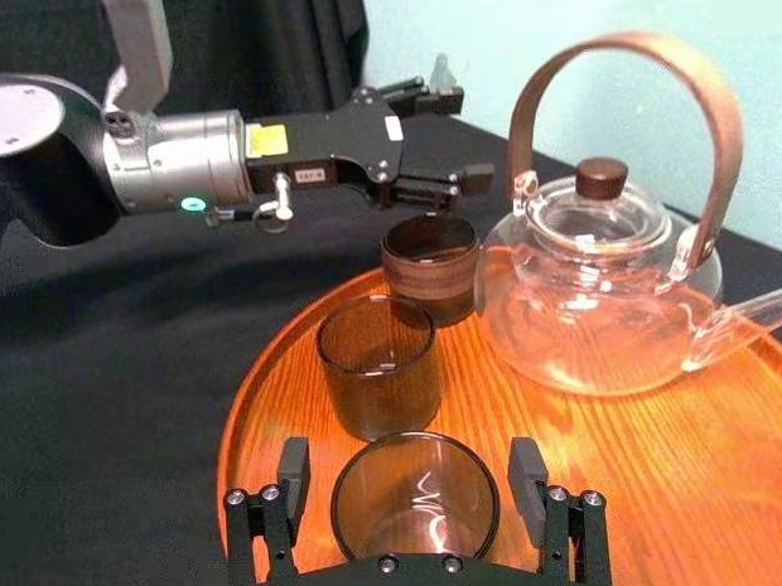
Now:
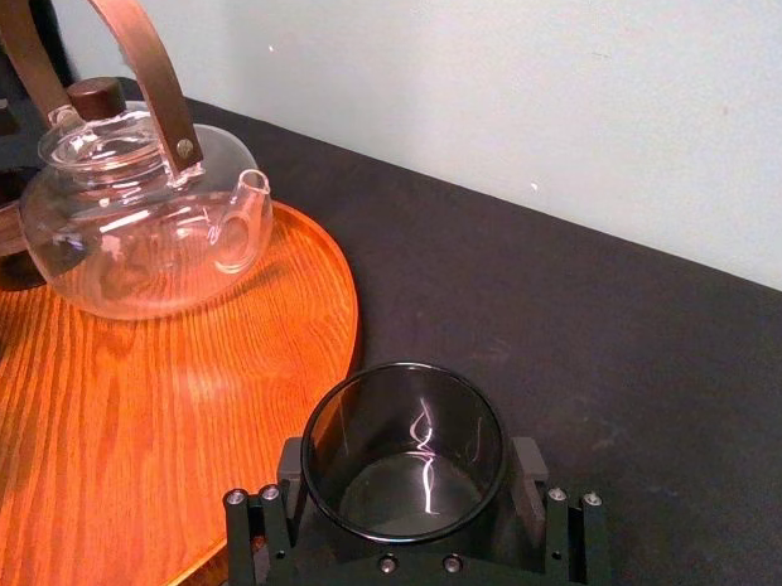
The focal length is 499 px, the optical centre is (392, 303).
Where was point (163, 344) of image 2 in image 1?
[606, 426]
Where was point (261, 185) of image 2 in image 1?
out of view
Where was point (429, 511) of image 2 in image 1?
out of view
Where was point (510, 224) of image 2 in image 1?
out of view
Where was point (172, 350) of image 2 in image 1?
[620, 436]
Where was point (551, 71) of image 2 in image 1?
out of view
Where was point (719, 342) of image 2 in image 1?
out of view
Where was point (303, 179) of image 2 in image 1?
hidden
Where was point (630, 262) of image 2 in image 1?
out of view
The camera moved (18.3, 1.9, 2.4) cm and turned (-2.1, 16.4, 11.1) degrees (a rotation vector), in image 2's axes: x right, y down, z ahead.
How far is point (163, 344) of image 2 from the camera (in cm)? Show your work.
Match in image 1: (606, 426)
Lens distortion: small
Corrected for the turn = (606, 426) rotated by (2.1, -16.4, -11.1) degrees = (467, 371)
Disparity in x = 467 - 163 = 304 px
Pixels from centre = 467 - 392 = 75 px
Depth = (focal length * move right - pixels from centre * move ahead) / disparity = (499 * 18.3 - 75 * 2.4) / 304 = (9131.7 - 180) / 304 = 8951.7 / 304 = 29.4 cm
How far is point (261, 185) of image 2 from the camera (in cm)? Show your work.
Match in image 1: out of view, so can't triangulate
Estimated depth ≈ 25.7 cm
